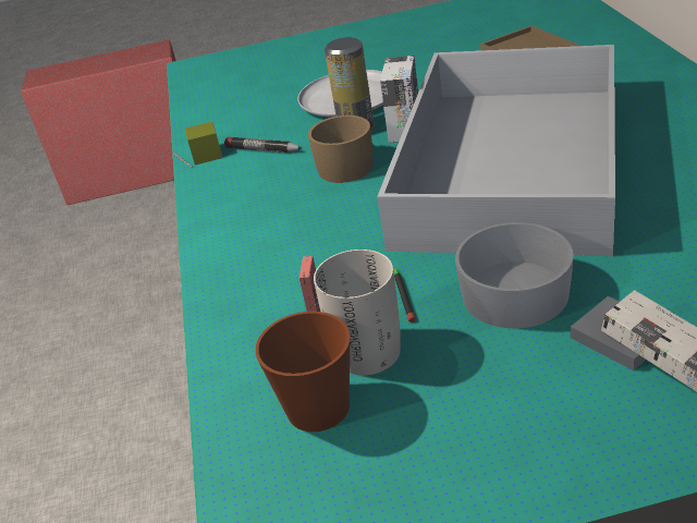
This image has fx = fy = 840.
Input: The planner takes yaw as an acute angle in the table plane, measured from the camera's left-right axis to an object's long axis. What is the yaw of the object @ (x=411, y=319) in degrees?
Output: 82
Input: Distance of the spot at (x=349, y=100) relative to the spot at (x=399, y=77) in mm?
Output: 84
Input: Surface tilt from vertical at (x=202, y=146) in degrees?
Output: 0
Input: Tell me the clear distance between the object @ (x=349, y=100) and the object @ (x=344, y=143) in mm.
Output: 40
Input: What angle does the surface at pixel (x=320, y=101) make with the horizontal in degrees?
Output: 0
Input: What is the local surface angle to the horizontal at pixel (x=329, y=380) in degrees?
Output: 81
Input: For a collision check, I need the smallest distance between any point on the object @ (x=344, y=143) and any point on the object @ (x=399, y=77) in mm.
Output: 42
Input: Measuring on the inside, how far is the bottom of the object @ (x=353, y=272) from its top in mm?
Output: 95
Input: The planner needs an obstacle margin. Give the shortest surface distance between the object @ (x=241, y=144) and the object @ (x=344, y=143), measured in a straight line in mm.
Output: 47
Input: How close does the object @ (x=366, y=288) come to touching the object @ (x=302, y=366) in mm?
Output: 5
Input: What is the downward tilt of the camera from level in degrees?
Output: 35
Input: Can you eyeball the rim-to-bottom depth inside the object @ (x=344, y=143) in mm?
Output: 57
